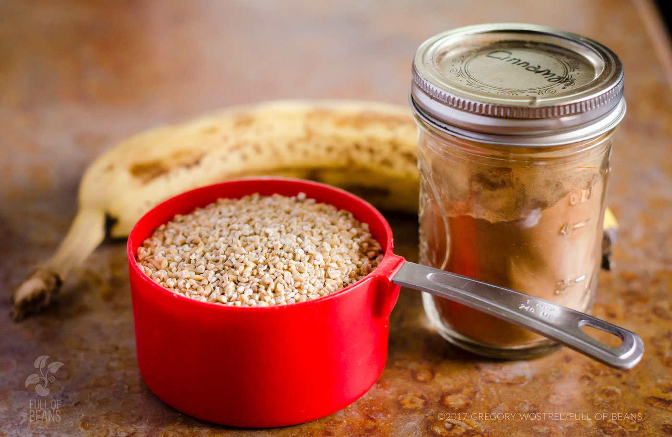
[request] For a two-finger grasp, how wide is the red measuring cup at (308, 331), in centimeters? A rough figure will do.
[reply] Something like 8 cm.
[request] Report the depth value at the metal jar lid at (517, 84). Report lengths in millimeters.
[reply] Estimated at 329 mm.
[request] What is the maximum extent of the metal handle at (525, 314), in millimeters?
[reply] I make the metal handle at (525, 314) about 80 mm.
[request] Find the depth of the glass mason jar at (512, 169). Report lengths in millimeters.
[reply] Roughly 323 mm from the viewpoint.
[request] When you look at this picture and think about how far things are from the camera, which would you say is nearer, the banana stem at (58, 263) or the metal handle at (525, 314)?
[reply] Should be the metal handle.
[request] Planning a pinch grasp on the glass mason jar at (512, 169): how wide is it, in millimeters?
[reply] Roughly 64 mm.
